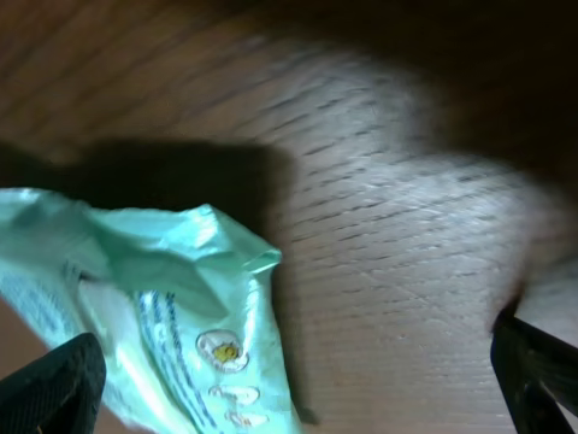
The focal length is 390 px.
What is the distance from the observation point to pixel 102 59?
70mm

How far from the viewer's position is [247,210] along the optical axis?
0.087 metres

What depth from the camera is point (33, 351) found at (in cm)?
17.2

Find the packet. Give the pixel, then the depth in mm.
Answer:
[149,300], 93 mm

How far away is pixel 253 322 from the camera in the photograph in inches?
3.74

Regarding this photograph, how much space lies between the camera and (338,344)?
0.375 ft

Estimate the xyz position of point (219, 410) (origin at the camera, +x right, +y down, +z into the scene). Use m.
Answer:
(-0.020, 0.056, 0.114)

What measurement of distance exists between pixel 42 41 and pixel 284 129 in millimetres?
47

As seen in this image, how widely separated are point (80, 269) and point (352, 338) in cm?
7.4

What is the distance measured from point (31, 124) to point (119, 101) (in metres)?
0.025

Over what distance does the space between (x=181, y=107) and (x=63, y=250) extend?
0.163ft

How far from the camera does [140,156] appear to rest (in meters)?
0.084

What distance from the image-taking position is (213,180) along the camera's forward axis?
0.274 ft

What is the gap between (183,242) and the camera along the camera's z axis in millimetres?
90

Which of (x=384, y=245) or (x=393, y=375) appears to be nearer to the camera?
(x=384, y=245)

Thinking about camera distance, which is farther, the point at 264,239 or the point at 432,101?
the point at 264,239

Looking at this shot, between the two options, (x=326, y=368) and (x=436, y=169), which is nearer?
(x=436, y=169)

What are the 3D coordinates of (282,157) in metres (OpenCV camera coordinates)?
(-0.001, -0.012, 0.076)
